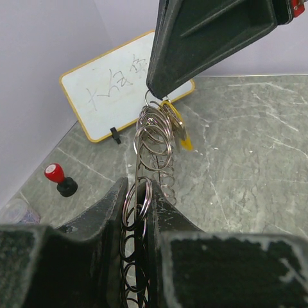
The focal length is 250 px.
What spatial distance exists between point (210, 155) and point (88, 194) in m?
0.265

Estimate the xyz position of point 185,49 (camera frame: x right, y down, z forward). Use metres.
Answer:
(0.018, -0.061, 0.148)

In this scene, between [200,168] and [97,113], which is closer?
[200,168]

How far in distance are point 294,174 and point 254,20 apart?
344 millimetres

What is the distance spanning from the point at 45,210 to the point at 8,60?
0.355 metres

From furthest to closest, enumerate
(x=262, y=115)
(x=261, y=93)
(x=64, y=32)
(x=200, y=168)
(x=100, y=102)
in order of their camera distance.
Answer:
1. (x=64, y=32)
2. (x=100, y=102)
3. (x=261, y=93)
4. (x=262, y=115)
5. (x=200, y=168)

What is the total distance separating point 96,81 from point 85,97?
0.051m

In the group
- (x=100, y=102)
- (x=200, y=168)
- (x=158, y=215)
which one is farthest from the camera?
(x=100, y=102)

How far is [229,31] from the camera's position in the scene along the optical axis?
0.494ft

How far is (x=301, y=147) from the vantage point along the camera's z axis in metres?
0.454

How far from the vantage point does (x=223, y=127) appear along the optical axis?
55.0cm

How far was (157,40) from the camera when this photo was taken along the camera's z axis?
5.93 inches

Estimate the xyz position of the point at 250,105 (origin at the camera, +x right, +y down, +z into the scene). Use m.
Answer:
(0.218, -0.109, 0.570)

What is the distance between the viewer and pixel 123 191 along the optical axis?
0.113 meters

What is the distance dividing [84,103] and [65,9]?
0.896ft

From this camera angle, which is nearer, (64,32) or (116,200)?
(116,200)

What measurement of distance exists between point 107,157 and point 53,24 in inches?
15.09

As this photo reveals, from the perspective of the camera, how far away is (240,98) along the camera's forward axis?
1.965 feet

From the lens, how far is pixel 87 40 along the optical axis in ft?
2.477

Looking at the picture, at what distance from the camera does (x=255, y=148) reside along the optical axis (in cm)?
48.3

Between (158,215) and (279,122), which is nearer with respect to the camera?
(158,215)

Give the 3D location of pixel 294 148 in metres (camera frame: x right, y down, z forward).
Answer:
(0.255, -0.010, 0.456)

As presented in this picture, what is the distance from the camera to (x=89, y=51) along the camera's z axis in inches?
30.18
